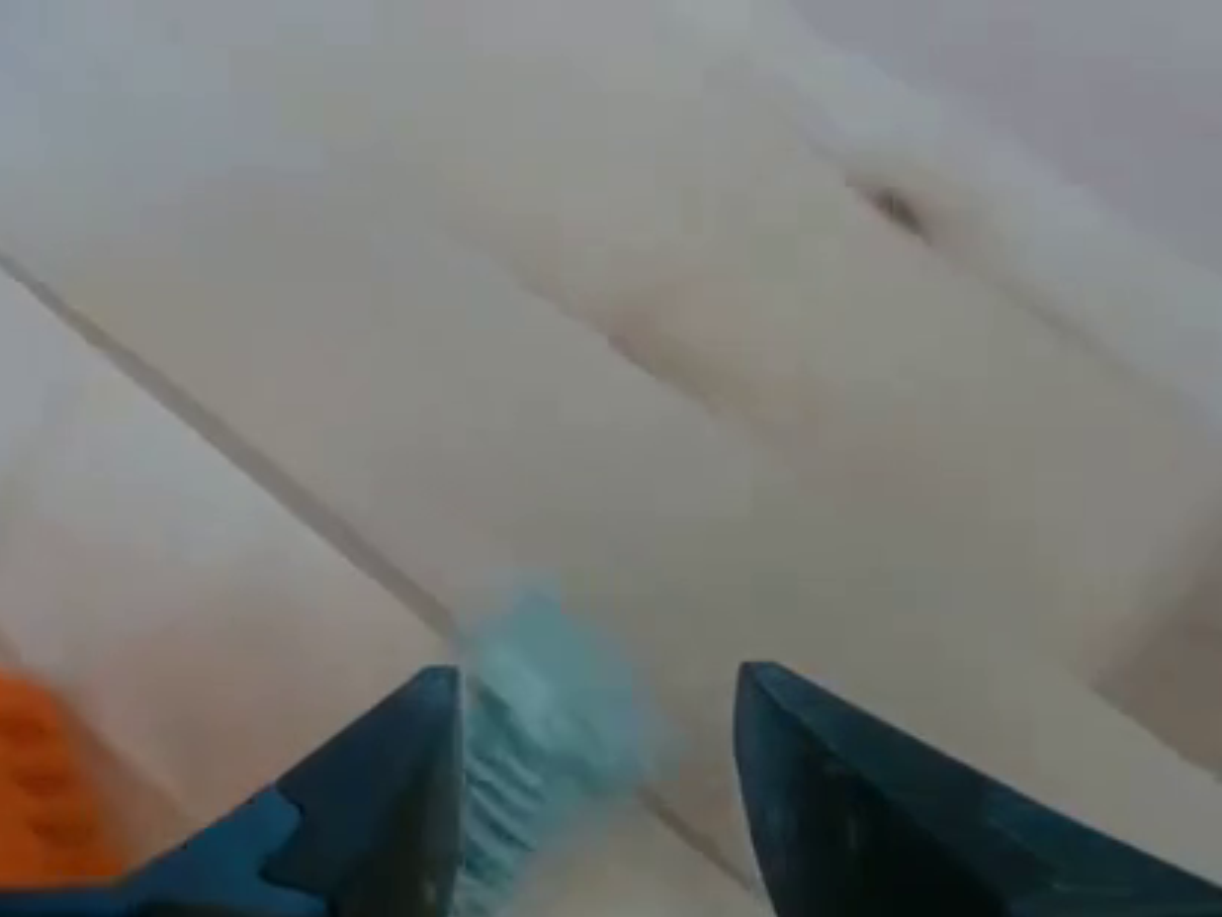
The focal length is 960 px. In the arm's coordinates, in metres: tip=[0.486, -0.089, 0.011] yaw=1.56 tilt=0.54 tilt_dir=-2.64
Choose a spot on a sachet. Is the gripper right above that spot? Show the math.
Sachet: pixel (526, 687)
Spot straight below the gripper: (624, 703)
Offset right in the image ≈ -0.012 m
Offset up in the image ≈ 0.002 m
Image right, in the arm's axes = (cos(yaw), sin(yaw)) = (cos(1.56), sin(1.56)) = (0.011, 1.000)
Image up, in the arm's axes = (-sin(yaw), cos(yaw)) = (-1.000, 0.011)
Move = offset right * image right + offset up * image up = -0.012 * (0.011, 1.000) + 0.002 * (-1.000, 0.011) = (-0.002, -0.012) m
Goal = tip + move = (0.486, -0.089) + (-0.002, -0.012) = (0.484, -0.101) m
Length of the move = sqrt((-0.002)^2 + (-0.012)^2) = 0.012 m
Lined up (within 0.02 m)? 0.012 < 0.02, so yes
